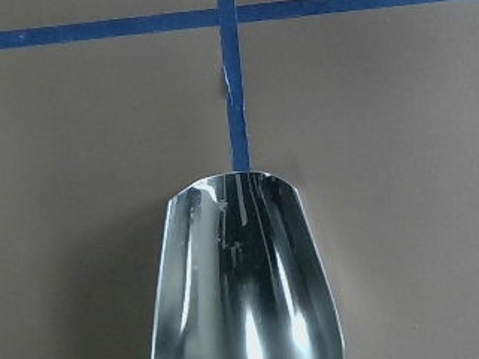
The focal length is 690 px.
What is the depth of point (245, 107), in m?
0.390
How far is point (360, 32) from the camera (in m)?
0.389
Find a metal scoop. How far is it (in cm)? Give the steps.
Location: (246, 338)
Endpoints: (154, 343), (342, 343)
Size in the image = 342 − 154 = 188 px
Physical size ≈ 9.5 cm
Distance from the camera = focal length × physical size ÷ size in the image = 690 × 9.5 ÷ 188 = 34.9 cm
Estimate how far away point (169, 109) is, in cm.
39.1
